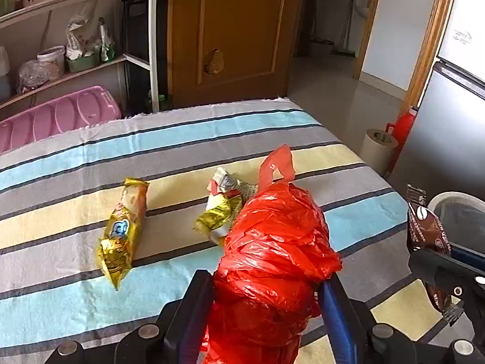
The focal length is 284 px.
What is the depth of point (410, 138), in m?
0.73
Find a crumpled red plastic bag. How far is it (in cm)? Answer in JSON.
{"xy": [270, 286], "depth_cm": 9.9}
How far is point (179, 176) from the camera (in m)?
0.28
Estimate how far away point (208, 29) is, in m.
1.04
